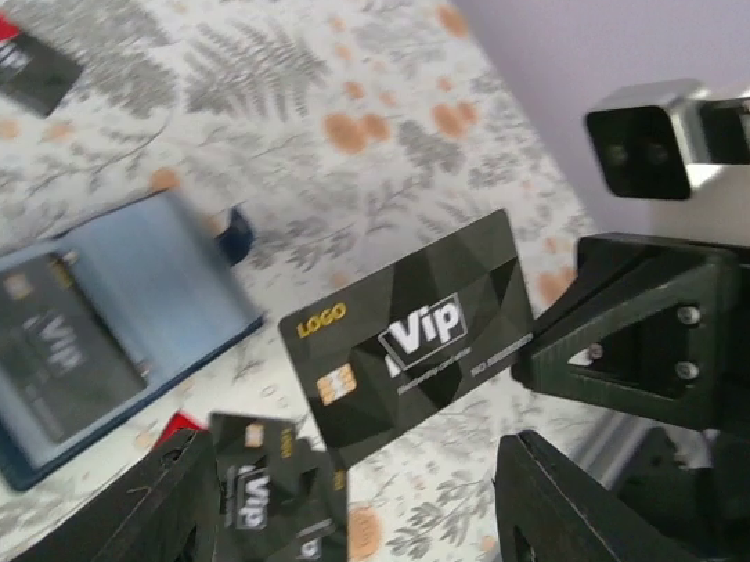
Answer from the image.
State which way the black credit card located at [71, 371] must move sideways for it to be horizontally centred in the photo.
right
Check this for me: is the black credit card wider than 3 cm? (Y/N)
Y
